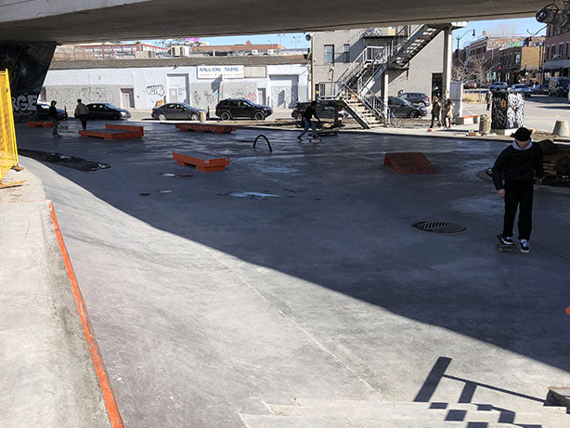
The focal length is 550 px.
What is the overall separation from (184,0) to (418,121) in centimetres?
2566

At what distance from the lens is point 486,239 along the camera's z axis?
9.72 metres

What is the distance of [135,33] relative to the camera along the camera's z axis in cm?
3168

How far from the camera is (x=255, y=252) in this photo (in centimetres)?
902

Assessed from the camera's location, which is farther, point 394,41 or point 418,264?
point 394,41

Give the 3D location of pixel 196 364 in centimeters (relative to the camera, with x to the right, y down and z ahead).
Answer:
(-79, 133, 486)

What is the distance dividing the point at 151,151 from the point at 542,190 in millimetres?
14818

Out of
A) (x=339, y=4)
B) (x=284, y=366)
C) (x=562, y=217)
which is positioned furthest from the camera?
(x=339, y=4)

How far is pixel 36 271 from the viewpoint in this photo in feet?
15.3

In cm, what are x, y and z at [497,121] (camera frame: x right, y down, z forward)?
(1105, -485, 2880)

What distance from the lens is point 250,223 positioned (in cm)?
1082

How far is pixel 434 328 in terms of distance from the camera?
6291 millimetres

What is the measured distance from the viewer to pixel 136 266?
7.61 meters

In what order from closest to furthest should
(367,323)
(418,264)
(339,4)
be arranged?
(367,323), (418,264), (339,4)

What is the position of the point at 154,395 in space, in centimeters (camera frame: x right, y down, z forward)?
(-93, 130, 390)

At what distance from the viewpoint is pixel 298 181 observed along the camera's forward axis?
15435 millimetres

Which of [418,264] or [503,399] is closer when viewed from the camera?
[503,399]

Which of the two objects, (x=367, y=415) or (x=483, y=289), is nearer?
(x=367, y=415)

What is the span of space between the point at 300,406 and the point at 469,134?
26046mm

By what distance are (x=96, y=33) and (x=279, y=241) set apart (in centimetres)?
2712

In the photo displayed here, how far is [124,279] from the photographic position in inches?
265

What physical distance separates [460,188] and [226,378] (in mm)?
11057

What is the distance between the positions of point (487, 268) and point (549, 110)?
44862 mm
